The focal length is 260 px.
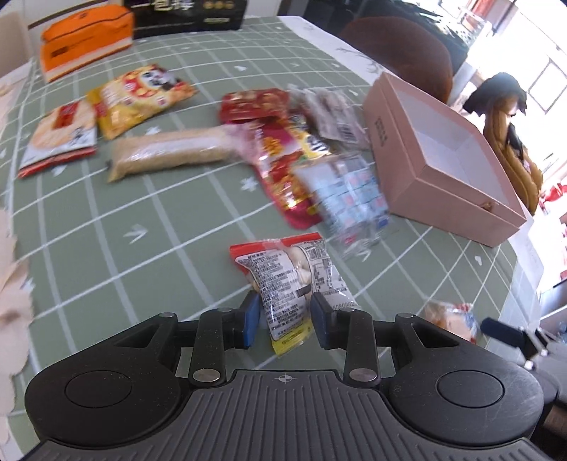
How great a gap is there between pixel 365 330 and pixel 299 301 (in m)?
0.07

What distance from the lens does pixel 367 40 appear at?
845 mm

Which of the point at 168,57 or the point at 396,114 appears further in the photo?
the point at 168,57

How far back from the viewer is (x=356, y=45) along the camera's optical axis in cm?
87.8

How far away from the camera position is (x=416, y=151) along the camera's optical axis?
8.46 inches

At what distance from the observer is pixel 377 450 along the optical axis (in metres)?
0.04

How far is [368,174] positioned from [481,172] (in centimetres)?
25.3

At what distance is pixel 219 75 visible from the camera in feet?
0.99

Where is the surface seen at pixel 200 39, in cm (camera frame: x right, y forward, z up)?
(-14.5, 35.4, 33.9)

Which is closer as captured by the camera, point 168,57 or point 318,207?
point 318,207

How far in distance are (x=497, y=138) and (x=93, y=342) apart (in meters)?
2.19

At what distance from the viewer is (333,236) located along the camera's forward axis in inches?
8.64

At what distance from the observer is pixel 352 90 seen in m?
0.38

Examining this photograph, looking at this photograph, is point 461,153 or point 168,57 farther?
point 461,153

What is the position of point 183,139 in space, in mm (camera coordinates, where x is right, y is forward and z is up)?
(-83, 198, 78)

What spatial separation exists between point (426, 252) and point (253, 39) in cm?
45.7

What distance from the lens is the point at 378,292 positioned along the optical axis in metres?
0.20

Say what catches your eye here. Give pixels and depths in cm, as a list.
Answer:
- green checked tablecloth (106,248): 16.1 cm
- small crinkly snack packet (291,280): 14.7 cm
